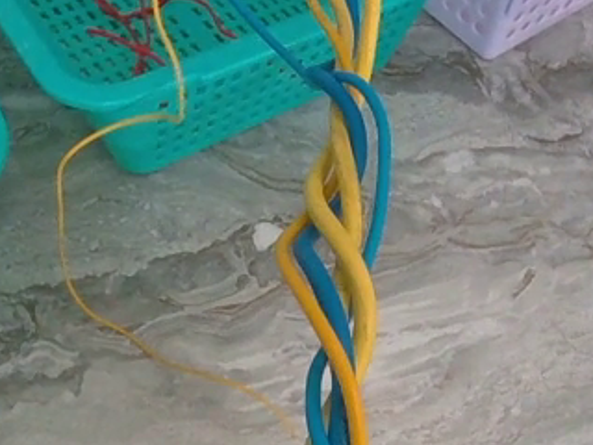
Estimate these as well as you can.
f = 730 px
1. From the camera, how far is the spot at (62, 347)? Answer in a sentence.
The depth at the spot at (62, 347) is 0.370 m.
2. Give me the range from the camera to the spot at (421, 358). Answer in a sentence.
The spot at (421, 358) lies at roughly 0.379 m from the camera.
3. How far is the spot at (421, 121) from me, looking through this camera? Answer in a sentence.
The depth of the spot at (421, 121) is 0.477 m.
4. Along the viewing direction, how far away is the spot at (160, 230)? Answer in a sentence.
The spot at (160, 230) has a depth from the camera of 0.414 m.
